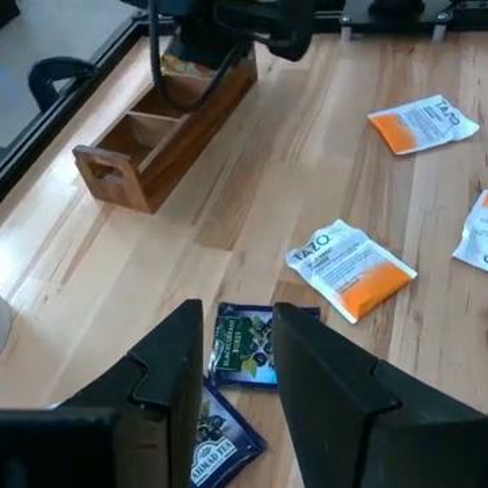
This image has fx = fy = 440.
In reality, the orange-white sachet at pixel column 354, row 271 is 7.8 cm wide.
Comparing the orange-white sachet at pixel column 354, row 271 and the wooden tray, the smaller distance from the camera belongs to the orange-white sachet.
The actual distance between the wooden tray at pixel column 155, row 134 and the orange-white sachet at pixel column 354, row 271 is close to 24.6 cm.
